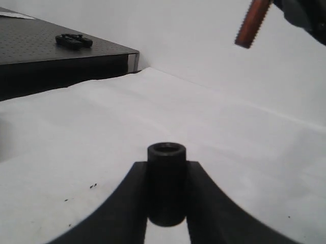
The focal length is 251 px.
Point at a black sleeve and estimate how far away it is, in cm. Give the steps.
Location: (166, 187)
Edge pixels: (166, 142), (166, 227)
Apparent size = 227 − 142 = 85 px
Actual size ≈ 3.6 cm
Depth = focal length × actual size / apparent size = 251 × 3.6 / 85 = 10.6 cm
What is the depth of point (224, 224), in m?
0.068
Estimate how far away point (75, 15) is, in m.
1.031
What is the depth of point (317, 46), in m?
0.636
